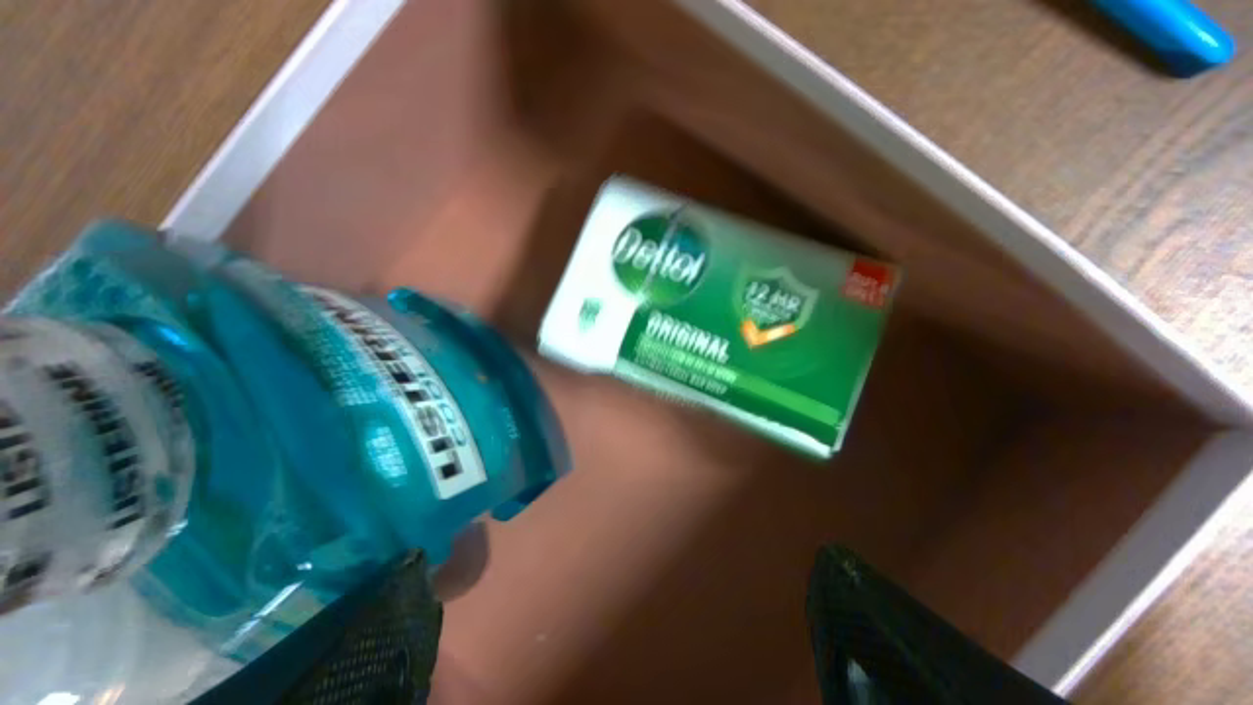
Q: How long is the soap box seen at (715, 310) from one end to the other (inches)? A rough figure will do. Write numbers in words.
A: three inches
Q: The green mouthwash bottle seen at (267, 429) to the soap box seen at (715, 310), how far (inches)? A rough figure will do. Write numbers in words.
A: five inches
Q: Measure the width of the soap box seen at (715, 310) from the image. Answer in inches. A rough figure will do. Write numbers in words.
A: two inches
